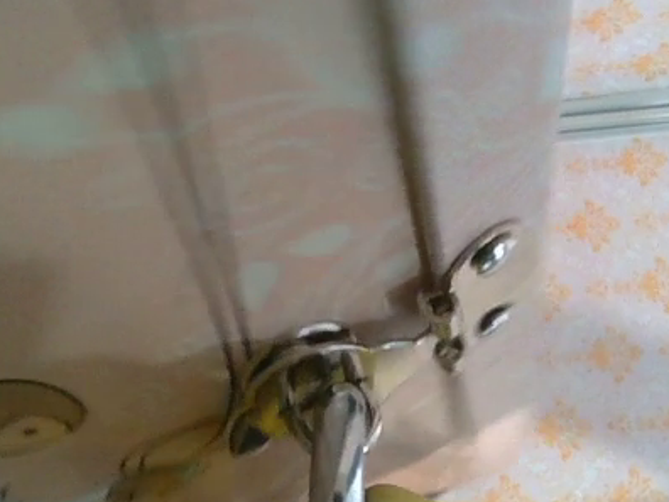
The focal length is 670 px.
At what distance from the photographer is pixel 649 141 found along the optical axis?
744mm

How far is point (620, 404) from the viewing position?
652 millimetres

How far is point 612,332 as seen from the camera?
67.9 centimetres

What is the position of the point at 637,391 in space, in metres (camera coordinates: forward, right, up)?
(0.654, 0.303, -0.140)

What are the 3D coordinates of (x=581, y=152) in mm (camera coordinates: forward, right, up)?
(751, 278, 110)

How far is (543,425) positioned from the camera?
656mm

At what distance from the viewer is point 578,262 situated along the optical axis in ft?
2.328

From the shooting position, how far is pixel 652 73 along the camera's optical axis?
0.708 metres

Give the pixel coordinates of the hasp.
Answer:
(468, 284)

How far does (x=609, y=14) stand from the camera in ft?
2.051

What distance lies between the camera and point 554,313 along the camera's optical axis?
694 mm
